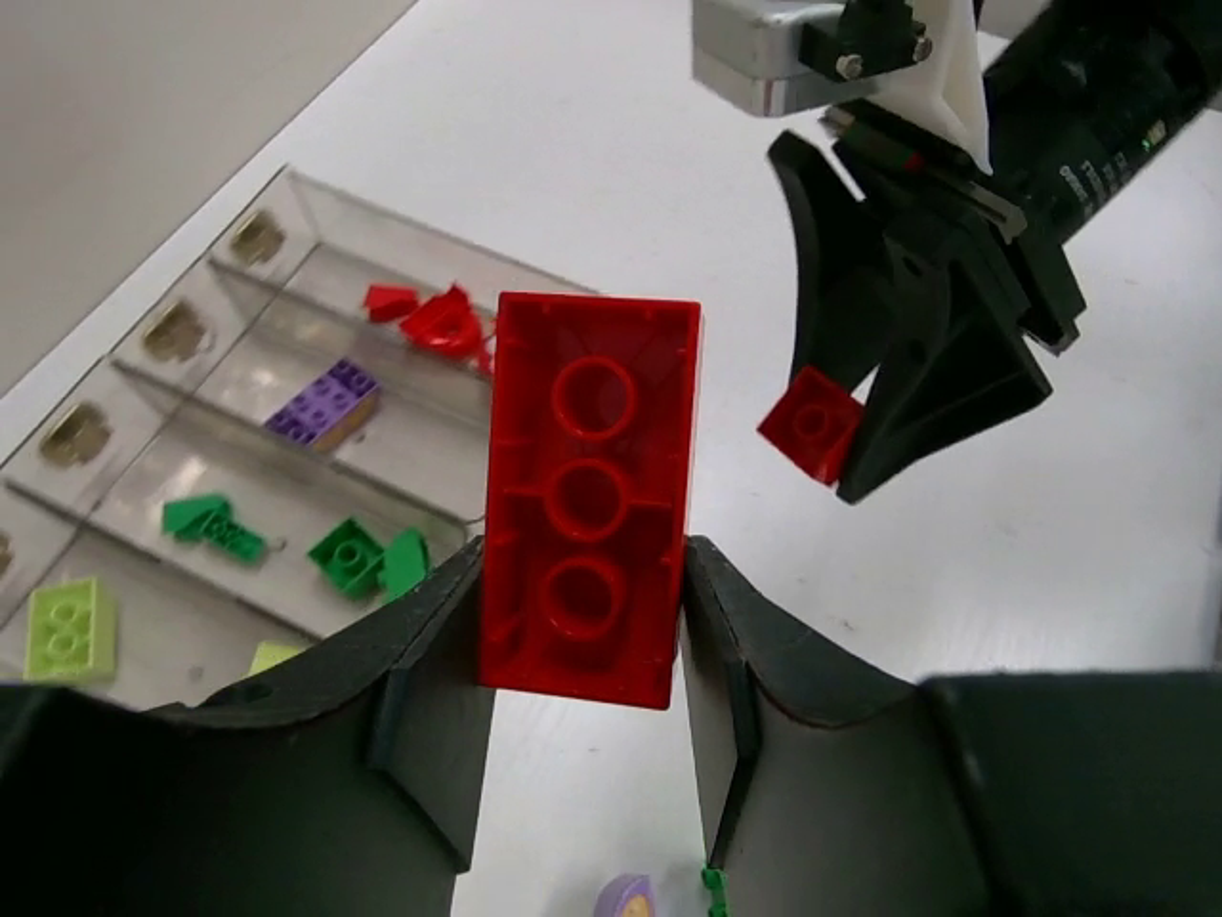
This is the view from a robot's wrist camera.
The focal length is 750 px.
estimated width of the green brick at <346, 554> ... 1.5 inches
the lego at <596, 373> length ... 2.6 inches
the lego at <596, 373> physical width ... 1.3 inches
